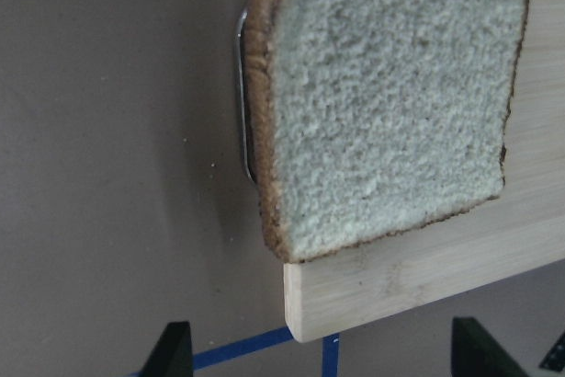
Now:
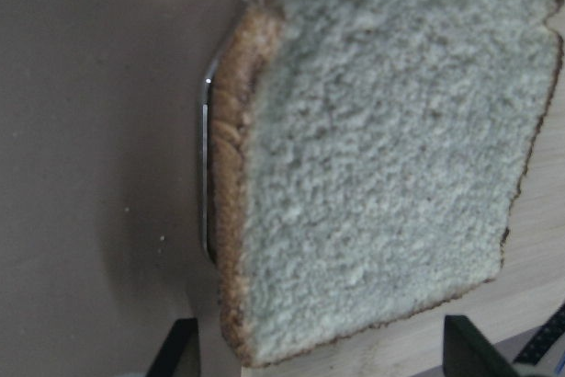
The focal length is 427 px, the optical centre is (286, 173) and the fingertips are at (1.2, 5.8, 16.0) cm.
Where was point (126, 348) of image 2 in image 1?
[188, 261]
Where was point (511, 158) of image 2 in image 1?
[497, 81]
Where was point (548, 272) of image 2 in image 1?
[560, 204]
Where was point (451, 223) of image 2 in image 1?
[450, 141]
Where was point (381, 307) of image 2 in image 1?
[396, 217]
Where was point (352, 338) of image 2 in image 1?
[372, 246]
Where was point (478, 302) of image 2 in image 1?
[492, 228]
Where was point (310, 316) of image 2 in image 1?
[334, 222]
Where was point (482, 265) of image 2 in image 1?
[485, 182]
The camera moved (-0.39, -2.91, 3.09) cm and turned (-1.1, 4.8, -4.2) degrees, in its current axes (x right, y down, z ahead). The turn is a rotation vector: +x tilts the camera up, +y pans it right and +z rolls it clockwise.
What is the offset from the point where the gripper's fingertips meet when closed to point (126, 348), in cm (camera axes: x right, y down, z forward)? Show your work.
Same point in image 1: (188, 261)
Lens distortion: small
With the camera's turn undone = (188, 261) rotated by (1.1, -4.8, 4.2) degrees = (144, 246)
Shift in y = 246 − 348 = -102 px
Pixels from centre = 246 − 173 = 73 px
Depth = (focal length × move down − pixels from centre × move ahead) / shift = (427 × (-2.91) − 73 × 3.09) / (-102) = (-1242.57 − 225.57) / (-102) = -1468.14 / (-102) = 14.4 cm
Right of the camera = (x − centre x) × depth / focal length = (126 − 286) × 14.4 / 427 = -5.4 cm
Down from the camera = (y − centre y) × depth / focal length = (348 − 173) × 14.4 / 427 = 5.9 cm
Offset = (right, down, depth) − fingertips = (-5.4, 5.9, 14.4) − (1.2, 5.8, 16.0) = (-6.6, 0.1, -1.6) cm
Would closing now pinch that exact spot? no
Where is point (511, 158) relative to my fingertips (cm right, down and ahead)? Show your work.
Same point in image 1: (497, 81)
Lens distortion: small
With the camera's turn undone = (497, 81) rotated by (1.1, -4.8, 4.2) degrees = (461, 90)
Shift in y = 90 − 158 = -68 px
Pixels from centre = 90 − 173 = -83 px
Depth = (focal length × move down − pixels from centre × move ahead) / shift = (427 × (-2.91) − (-83) × 3.09) / (-68) = (-1242.57 − (-256.47)) / (-68) = -986.1 / (-68) = 14.5 cm
Right of the camera = (x − centre x) × depth / focal length = (511 − 286) × 14.5 / 427 = 7.6 cm
Down from the camera = (y − centre y) × depth / focal length = (158 − 173) × 14.5 / 427 = -0.5 cm
Offset = (right, down, depth) − fingertips = (7.6, -0.5, 14.5) − (1.2, 5.8, 16.0) = (6.4, -6.3, -1.5) cm
Would closing now pinch that exact spot? no
